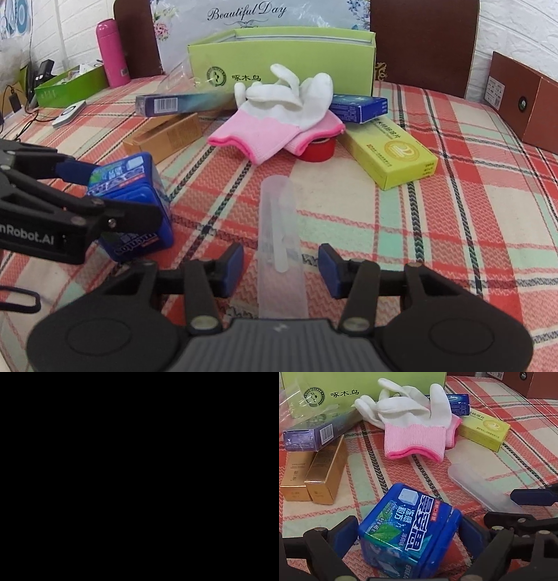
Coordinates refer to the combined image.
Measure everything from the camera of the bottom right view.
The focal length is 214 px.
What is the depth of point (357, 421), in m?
0.297
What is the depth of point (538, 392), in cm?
47.5
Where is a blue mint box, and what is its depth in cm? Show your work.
Position in the image: (408, 531)
Opposite edges: (367, 515), (445, 553)
Span in pixels = sqrt((445 - 367)^2 + (553 - 515)^2) = 87 px
Actual span: about 5.4 cm
Depth = focal length * actual span / span in pixels = 214 * 5.4 / 87 = 13.3 cm
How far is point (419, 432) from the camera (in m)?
0.265
